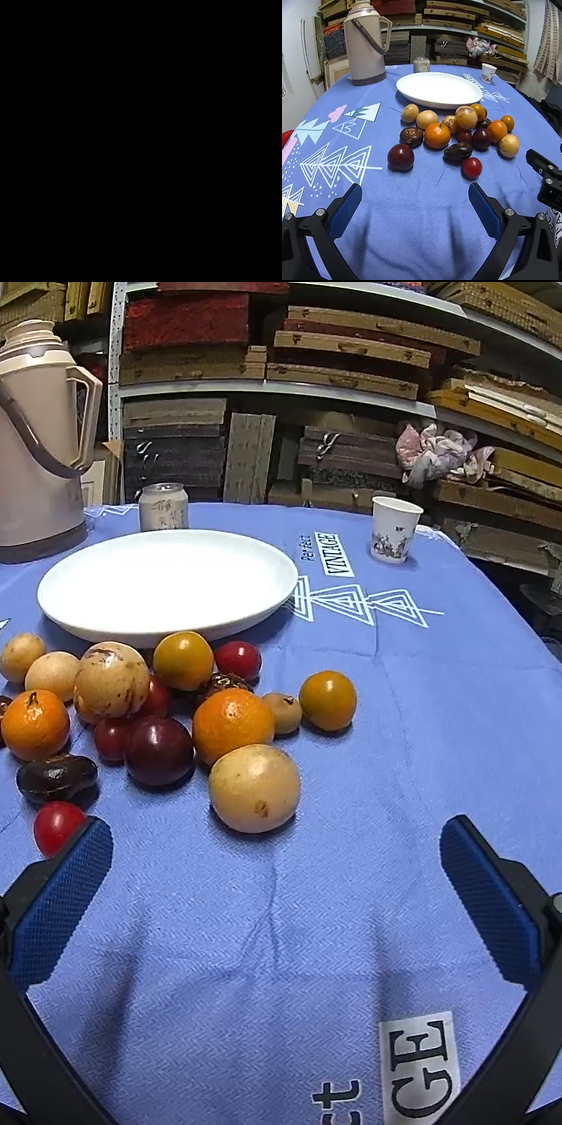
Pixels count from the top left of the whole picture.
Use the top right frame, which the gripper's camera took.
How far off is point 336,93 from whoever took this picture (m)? 0.423 m
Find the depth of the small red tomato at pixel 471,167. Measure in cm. 17.9 cm
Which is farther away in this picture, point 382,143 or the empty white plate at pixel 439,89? the empty white plate at pixel 439,89
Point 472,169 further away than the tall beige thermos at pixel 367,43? no
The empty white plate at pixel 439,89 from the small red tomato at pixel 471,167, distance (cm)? 30.4 cm
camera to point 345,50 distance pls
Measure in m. 1.097 m
